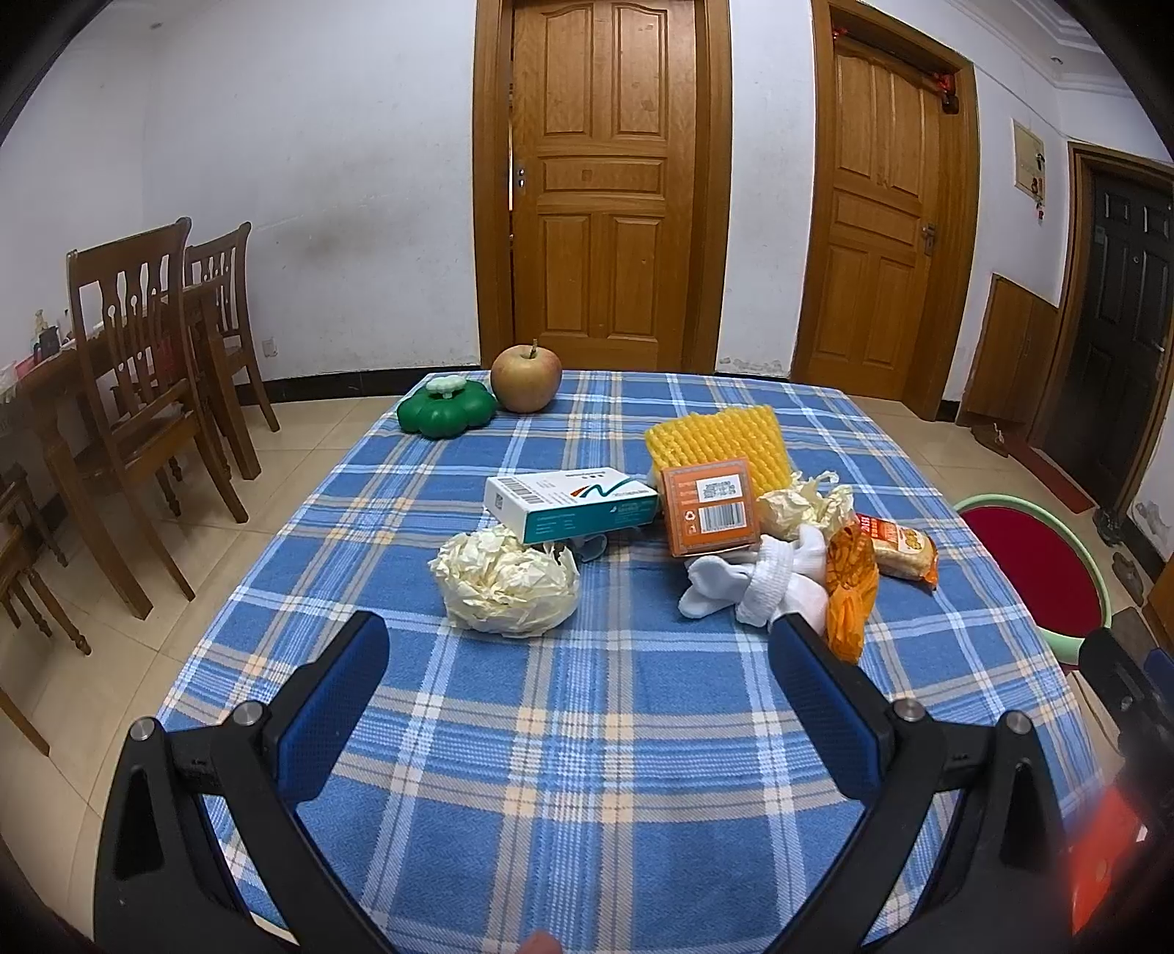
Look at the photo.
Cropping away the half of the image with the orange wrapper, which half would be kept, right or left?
left

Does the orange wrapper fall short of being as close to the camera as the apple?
no

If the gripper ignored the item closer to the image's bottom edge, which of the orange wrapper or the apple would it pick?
the apple

